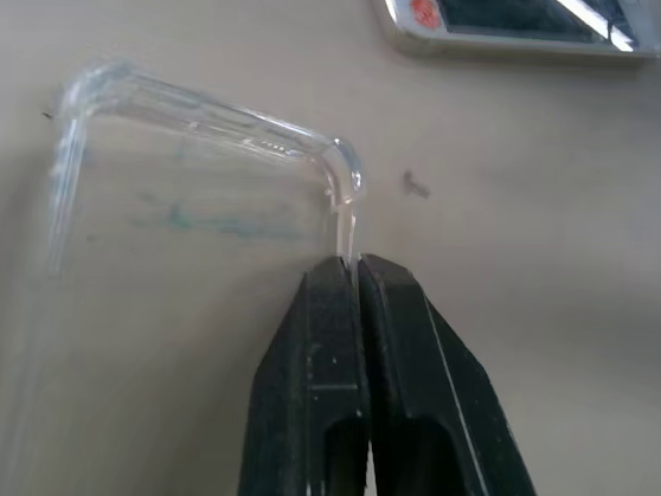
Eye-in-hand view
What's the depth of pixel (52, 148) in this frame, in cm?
9.0 centimeters

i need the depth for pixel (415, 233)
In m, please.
0.114 meters

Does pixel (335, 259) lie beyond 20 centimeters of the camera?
no

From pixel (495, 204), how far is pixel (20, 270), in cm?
11.0 centimeters

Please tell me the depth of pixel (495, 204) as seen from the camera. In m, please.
0.126 meters

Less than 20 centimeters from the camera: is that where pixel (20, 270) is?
yes

